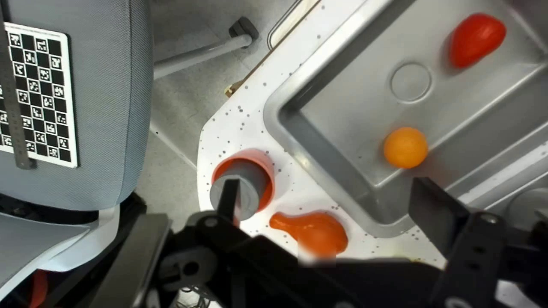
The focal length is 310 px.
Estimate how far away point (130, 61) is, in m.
0.41
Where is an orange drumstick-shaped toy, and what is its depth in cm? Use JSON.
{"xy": [317, 233], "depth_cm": 29.9}
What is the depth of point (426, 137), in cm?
32.5
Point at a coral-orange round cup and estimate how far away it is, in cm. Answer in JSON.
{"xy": [256, 155], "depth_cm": 29.1}
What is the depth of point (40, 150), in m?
0.48
